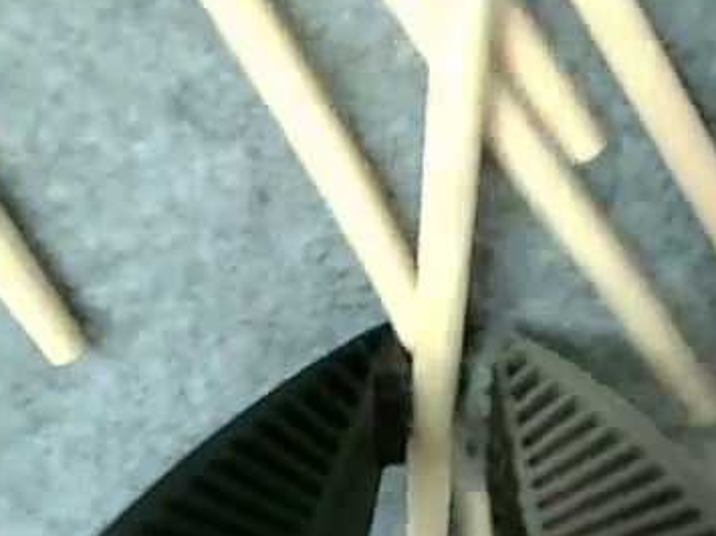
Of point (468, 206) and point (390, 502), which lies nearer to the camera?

Point (468, 206) is the nearer one.

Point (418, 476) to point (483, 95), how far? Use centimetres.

Somewhere around 5.7 cm.

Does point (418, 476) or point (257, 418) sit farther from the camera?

Point (418, 476) is farther.

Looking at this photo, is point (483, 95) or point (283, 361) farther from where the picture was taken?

Point (283, 361) lies farther out.

